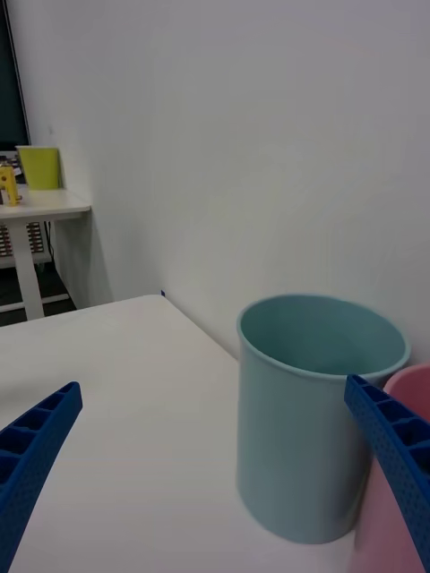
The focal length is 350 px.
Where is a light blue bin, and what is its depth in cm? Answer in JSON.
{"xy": [299, 458], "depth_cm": 32.1}
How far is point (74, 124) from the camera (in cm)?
150.1
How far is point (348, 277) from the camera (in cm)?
42.5
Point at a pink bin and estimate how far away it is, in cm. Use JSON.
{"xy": [381, 538], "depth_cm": 24.8}
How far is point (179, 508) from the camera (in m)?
0.40
